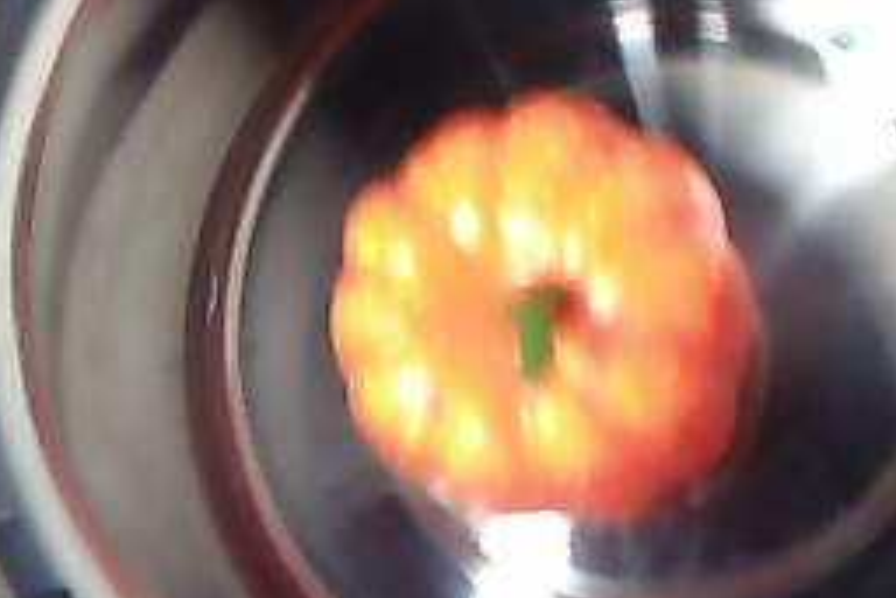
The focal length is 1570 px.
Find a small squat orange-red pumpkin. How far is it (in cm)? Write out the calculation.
Position in the image: (540, 295)
Endpoints: (338, 283), (753, 323)
Span in pixels = sqrt((753 - 338)^2 + (323 - 283)^2) = 417 px
Physical span: about 7.5 cm
Distance from the camera = focal length * physical span / span in pixels = 1570 * 7.5 / 417 = 28.2 cm
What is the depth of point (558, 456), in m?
0.272
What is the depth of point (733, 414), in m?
0.284
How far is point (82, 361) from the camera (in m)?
0.280
